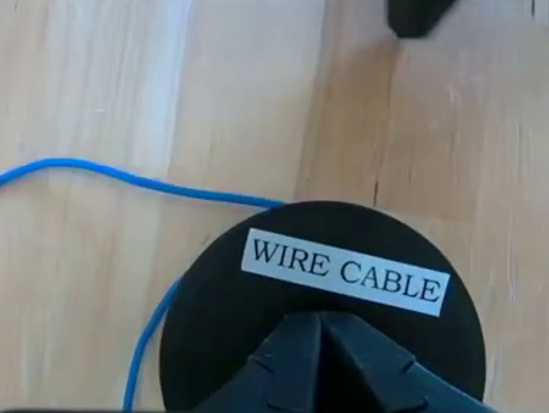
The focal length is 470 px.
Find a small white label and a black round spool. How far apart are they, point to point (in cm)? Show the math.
Small white label: at (328, 268), depth ≈ 9.9 cm
Black round spool: at (232, 304), depth ≈ 10.2 cm
Gap in the image plane ≈ 2.2 cm
Depth gap = 10.2 − 9.9 = 0.3 cm
Distance = √(gap in the image plane² + depth gap²) = √(2.2² + 0.3²) = 2.2 cm
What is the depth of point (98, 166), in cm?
12.6
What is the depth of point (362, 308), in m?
0.097
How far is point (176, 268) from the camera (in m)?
0.123
